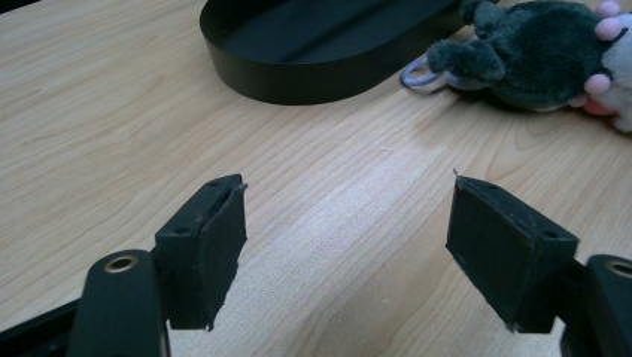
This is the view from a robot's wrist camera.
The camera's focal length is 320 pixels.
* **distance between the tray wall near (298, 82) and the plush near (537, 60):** 5.1 inches
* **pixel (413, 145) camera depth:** 7.2 inches
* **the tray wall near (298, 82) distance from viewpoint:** 7.8 inches
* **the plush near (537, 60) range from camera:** 6.6 inches
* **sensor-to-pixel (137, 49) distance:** 10.4 inches
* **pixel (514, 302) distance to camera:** 2.8 inches
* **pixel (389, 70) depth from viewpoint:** 8.6 inches
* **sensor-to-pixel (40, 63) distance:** 10.3 inches
